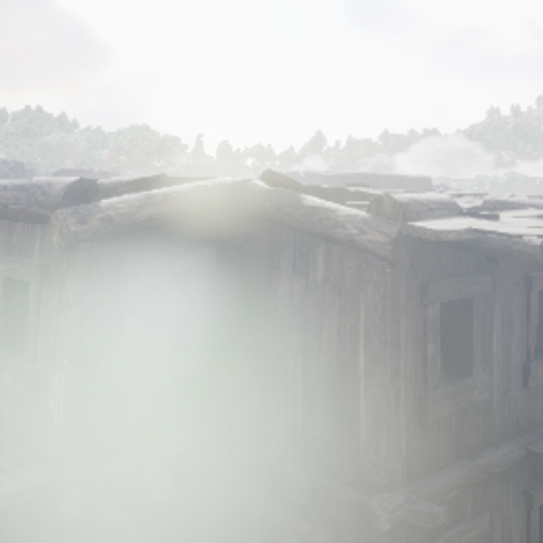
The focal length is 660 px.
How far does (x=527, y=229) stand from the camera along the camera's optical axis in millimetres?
6910

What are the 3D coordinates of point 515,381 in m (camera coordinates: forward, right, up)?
(8.69, 2.94, -1.35)

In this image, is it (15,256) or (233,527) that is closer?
(15,256)

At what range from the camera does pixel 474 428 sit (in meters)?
7.98

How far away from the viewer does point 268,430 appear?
7.77 m

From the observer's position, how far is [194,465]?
335 inches

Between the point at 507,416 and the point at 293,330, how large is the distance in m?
2.99

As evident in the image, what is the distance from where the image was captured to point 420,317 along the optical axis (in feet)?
23.3

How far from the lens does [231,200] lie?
805 centimetres

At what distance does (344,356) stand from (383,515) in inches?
60.4

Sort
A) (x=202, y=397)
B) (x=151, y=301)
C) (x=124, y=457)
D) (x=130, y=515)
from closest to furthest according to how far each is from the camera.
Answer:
(x=124, y=457), (x=202, y=397), (x=130, y=515), (x=151, y=301)

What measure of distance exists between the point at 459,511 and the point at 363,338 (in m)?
2.46

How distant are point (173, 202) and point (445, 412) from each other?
370 centimetres

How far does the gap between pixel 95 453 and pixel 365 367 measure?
2.96 m

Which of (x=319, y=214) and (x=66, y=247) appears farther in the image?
(x=319, y=214)

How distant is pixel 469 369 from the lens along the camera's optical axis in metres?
7.84

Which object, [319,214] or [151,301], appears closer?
[319,214]

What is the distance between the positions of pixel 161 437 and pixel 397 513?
2.65m

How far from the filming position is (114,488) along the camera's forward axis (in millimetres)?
9681

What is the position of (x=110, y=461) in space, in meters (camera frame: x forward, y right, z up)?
(6.84, -1.72, -2.00)

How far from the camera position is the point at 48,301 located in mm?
6847

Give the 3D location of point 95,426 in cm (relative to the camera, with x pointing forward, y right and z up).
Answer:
(689, -189, -166)

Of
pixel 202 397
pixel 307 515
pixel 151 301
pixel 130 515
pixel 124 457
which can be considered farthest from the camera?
pixel 151 301
